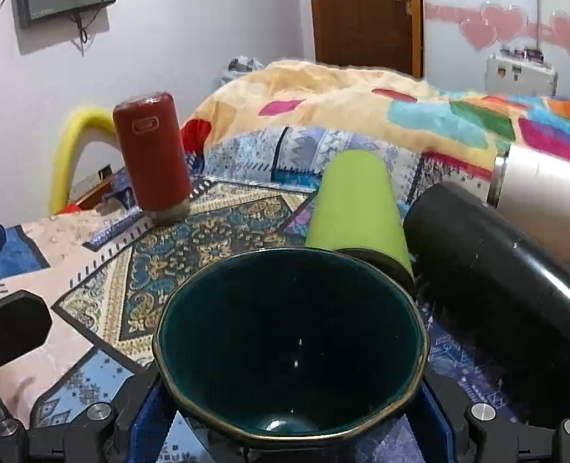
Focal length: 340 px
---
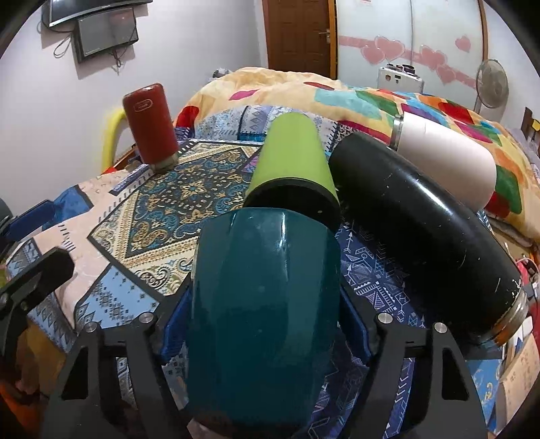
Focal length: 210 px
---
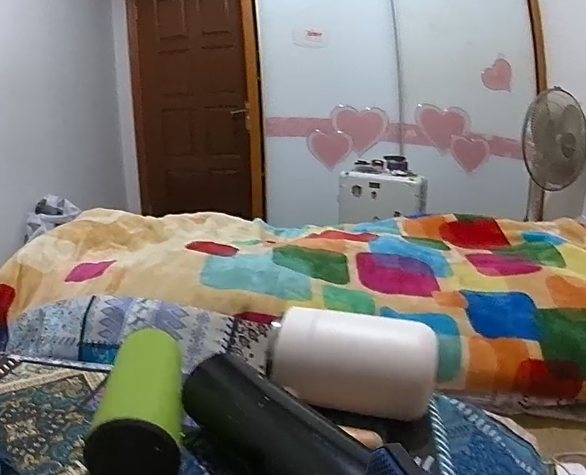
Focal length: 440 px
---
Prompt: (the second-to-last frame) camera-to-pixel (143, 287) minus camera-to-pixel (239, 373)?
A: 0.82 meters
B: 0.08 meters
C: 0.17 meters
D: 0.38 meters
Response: B

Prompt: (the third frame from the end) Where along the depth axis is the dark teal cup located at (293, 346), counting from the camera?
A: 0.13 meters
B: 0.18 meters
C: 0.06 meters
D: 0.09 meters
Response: A

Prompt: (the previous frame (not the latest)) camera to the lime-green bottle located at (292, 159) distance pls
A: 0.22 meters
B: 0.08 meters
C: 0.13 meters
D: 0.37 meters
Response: C

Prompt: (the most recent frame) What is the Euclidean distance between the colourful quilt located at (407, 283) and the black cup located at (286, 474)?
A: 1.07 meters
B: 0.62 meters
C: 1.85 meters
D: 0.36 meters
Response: B

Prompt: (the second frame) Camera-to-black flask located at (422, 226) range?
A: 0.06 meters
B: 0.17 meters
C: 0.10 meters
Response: C

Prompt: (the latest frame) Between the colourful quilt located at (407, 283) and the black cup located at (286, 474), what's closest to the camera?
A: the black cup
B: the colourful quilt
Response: A

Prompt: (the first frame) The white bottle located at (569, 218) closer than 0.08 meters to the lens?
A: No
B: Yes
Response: A

